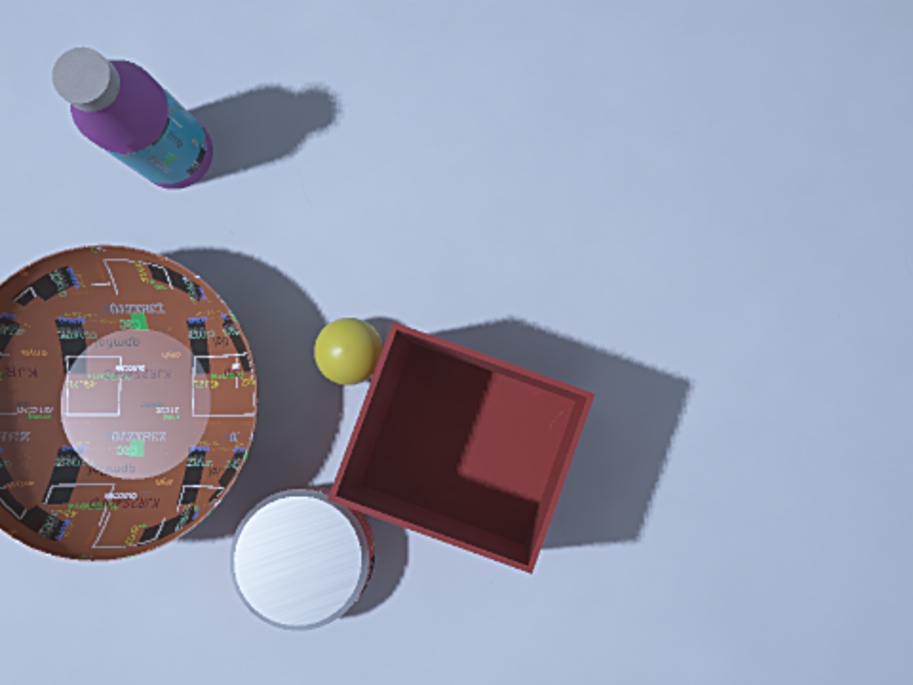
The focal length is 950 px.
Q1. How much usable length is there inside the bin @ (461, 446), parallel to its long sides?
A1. 4.4in.

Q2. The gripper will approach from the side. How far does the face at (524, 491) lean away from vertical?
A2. 90 degrees.

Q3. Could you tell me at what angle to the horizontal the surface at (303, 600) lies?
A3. 0 degrees.

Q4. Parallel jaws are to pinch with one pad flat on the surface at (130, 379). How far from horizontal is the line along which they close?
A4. 90 degrees.

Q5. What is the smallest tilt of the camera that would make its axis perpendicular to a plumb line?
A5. 84 degrees.

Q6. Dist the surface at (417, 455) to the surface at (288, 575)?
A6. 4.2in.

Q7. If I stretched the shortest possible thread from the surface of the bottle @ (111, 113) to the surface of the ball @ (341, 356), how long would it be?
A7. 5.3in.

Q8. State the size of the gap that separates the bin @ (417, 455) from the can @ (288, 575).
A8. 0.3in.

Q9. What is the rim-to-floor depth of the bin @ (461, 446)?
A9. 3.5in.

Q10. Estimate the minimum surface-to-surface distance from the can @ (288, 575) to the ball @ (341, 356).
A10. 2.6in.

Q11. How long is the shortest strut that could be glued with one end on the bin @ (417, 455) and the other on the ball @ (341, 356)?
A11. 0.3in.

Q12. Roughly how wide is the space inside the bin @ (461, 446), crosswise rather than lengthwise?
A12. 3.8in.

